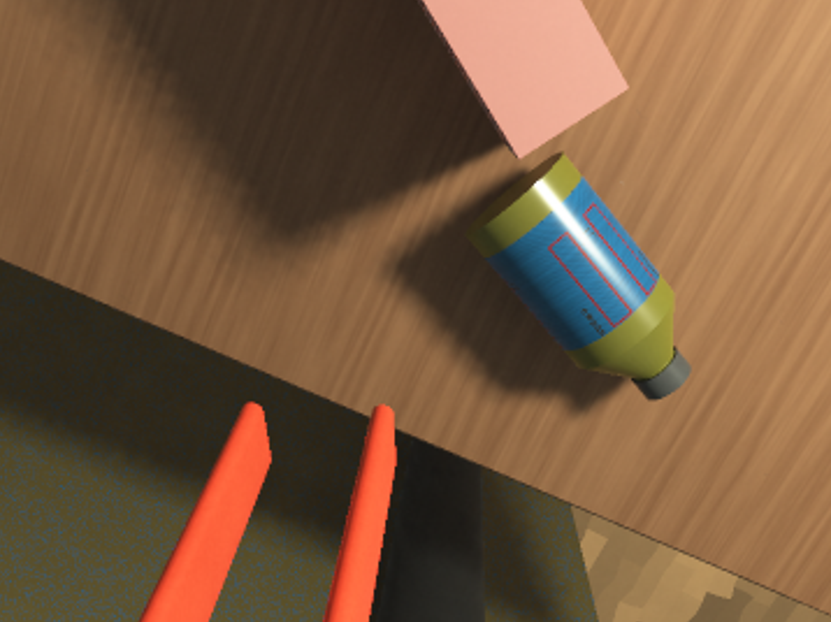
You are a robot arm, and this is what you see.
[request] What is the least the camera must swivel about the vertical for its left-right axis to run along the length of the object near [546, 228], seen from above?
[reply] 48 deg
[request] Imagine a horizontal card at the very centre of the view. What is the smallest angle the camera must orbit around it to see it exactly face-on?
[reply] 15 deg
